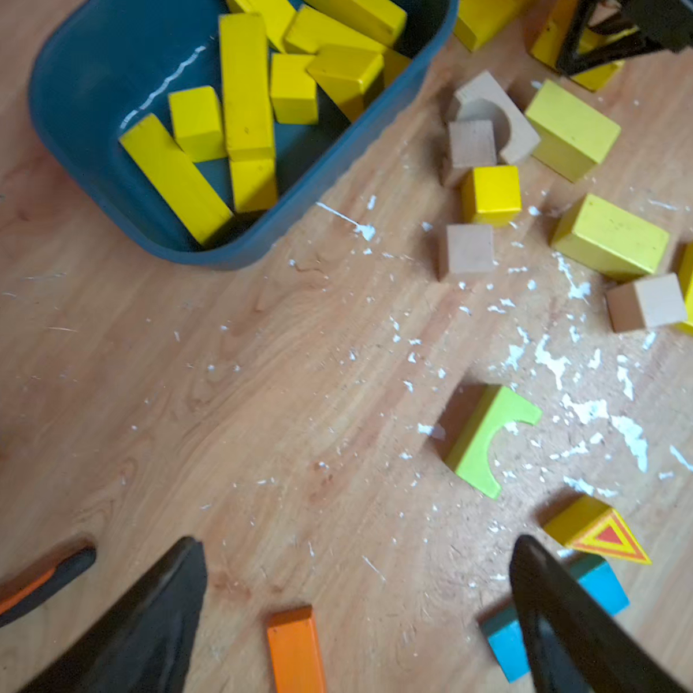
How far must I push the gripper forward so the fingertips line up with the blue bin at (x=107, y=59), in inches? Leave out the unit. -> 9.2
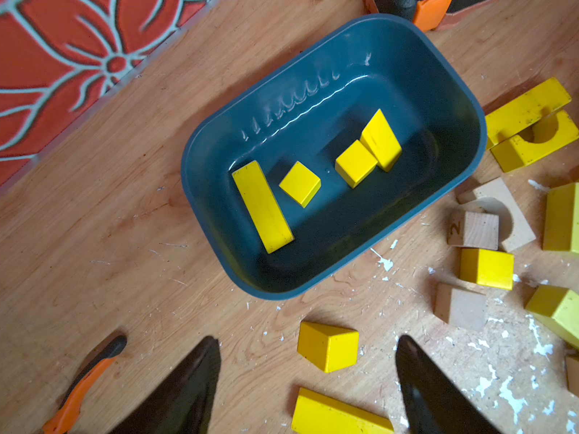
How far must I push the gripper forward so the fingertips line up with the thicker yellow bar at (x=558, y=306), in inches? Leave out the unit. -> 3.4
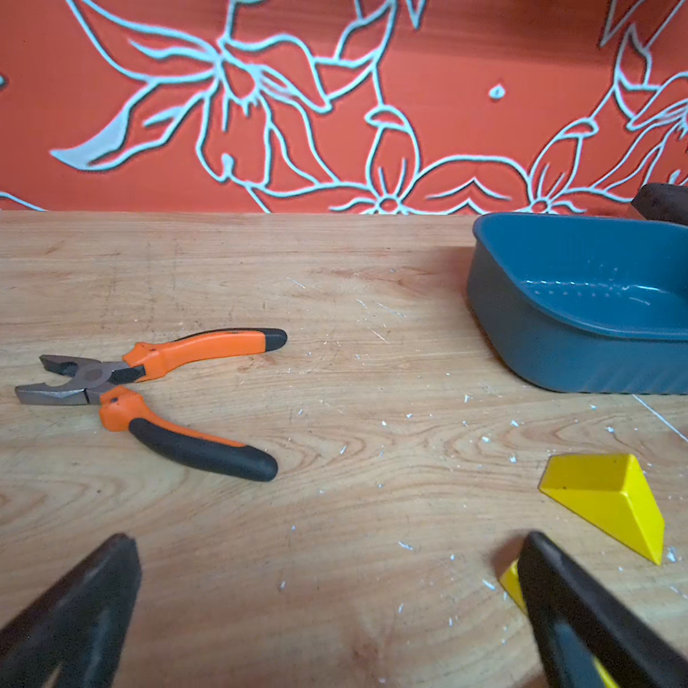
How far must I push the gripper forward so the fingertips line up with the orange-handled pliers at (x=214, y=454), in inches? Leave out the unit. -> 3.5
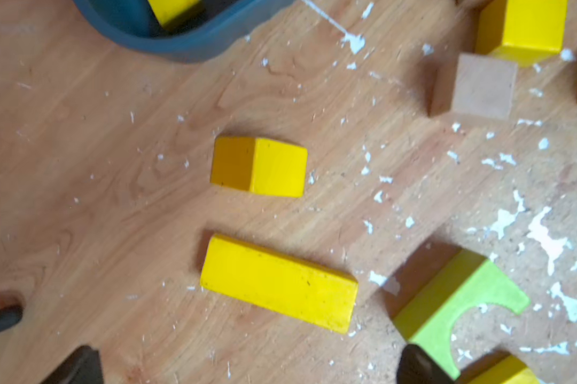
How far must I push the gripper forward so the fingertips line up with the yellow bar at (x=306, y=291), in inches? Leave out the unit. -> 3.6
